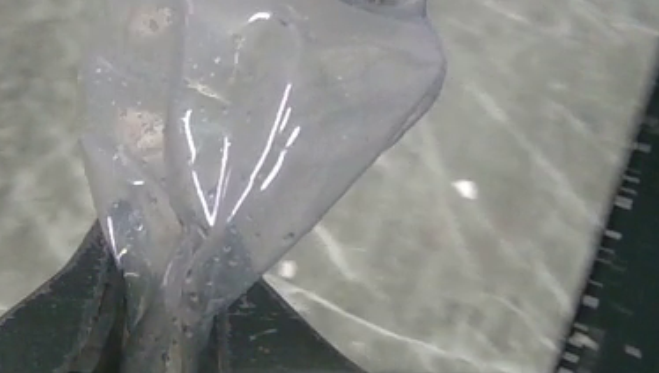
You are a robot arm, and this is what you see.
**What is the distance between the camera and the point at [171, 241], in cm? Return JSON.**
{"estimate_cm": 9.3}

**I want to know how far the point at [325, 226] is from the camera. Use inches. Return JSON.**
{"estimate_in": 14.9}

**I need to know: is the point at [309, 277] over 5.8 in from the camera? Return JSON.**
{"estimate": true}

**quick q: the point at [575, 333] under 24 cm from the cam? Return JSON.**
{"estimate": false}

